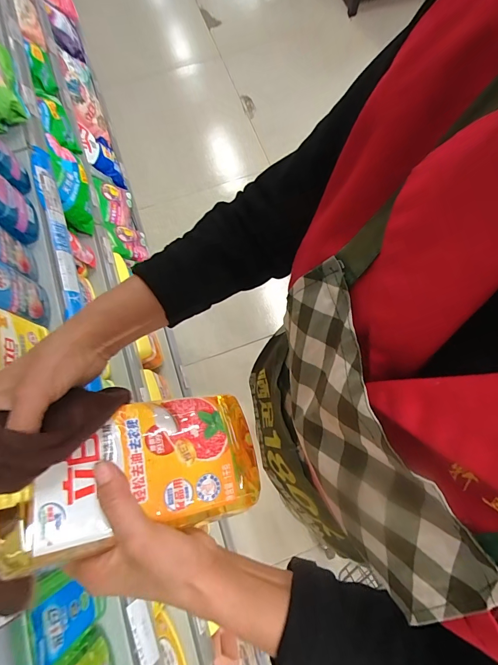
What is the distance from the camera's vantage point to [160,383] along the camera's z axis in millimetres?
1211

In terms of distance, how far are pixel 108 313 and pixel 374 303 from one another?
20.8cm

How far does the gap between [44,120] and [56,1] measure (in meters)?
1.028

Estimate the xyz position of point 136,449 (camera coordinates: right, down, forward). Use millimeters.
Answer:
(-84, 88, 270)

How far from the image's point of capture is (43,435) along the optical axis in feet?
0.746

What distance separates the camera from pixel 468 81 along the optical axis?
0.556 feet

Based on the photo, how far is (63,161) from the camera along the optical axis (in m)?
0.979

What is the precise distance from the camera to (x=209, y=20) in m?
1.866

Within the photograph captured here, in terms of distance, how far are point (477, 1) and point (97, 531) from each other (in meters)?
0.367

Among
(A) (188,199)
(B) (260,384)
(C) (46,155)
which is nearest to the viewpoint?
(B) (260,384)

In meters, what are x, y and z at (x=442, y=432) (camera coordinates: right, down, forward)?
(0.094, 0.048, 0.166)

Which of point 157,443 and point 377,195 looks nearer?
point 377,195

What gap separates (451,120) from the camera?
17.7 centimetres

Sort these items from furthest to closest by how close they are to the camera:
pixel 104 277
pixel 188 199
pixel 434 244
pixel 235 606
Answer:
pixel 188 199
pixel 104 277
pixel 235 606
pixel 434 244

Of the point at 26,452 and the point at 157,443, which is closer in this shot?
the point at 26,452

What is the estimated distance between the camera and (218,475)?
282 millimetres

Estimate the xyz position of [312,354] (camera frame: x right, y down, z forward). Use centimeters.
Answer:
(4.7, 1.6, 25.2)

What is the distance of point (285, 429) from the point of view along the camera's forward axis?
38.9 cm

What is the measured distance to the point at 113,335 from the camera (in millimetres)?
301

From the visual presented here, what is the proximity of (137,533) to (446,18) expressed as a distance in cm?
33.9

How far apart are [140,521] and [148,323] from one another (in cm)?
15.7

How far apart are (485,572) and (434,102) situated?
231 millimetres

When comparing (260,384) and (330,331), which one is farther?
(260,384)
